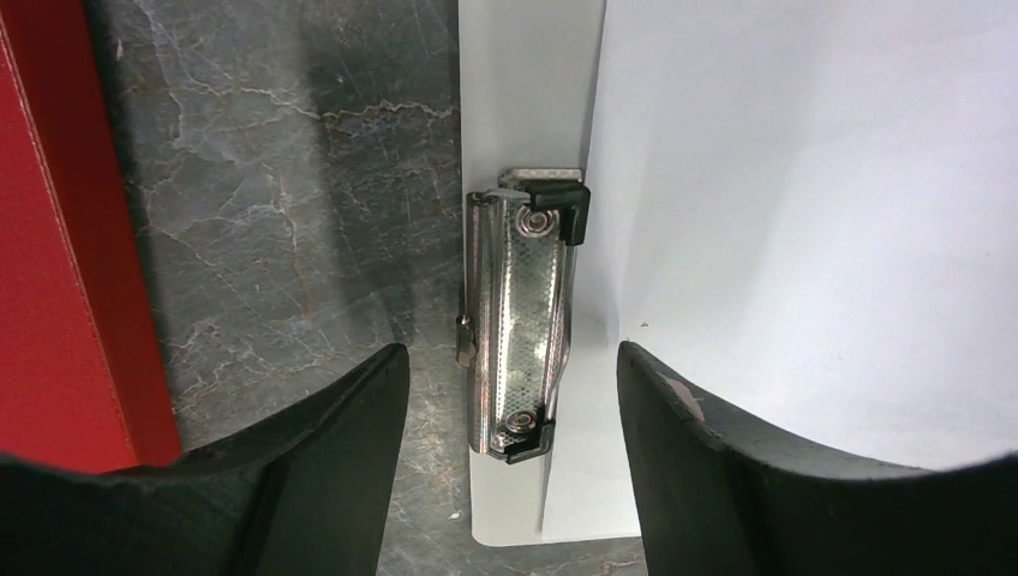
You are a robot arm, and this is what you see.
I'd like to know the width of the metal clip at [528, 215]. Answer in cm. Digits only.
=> 2.9
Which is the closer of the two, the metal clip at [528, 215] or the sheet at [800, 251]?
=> metal clip
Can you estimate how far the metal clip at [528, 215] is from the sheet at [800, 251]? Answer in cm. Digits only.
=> 8.0
